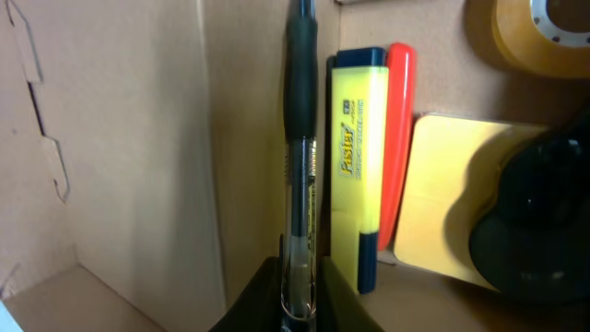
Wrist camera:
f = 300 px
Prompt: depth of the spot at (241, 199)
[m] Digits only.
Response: 0.102

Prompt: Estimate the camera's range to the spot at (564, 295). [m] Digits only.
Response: 0.114

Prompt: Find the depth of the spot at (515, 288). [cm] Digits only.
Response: 12.1

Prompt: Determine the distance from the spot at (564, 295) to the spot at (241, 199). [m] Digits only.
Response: 0.128

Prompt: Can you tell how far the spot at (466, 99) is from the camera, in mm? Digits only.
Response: 137

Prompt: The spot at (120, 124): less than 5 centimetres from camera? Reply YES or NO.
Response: NO

